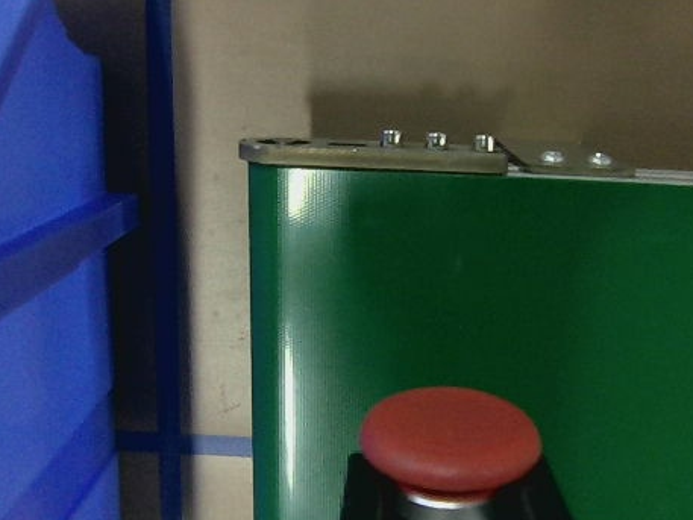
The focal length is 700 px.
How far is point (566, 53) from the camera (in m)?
0.27
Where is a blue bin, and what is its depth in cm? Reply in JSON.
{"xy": [15, 217], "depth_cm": 20.5}
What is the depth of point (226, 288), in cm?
29.5
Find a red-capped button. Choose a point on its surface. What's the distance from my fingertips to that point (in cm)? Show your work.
Where the fingertips would meet: at (457, 496), depth ≈ 16.0 cm
Red-capped button: at (461, 441), depth ≈ 14.8 cm
Forward = object depth - fingertip depth = 14.8 - 16.0 = -1.2 cm
Right of the fingertips ≈ 0.0 cm
Down from the fingertips ≈ -1.6 cm
Straight-line distance = sqrt(forward^2 + right^2 + down^2) = sqrt((-1.2)^2 + 0.0^2 + (-1.6)^2) = 2.0 cm
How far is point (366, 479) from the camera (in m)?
0.14
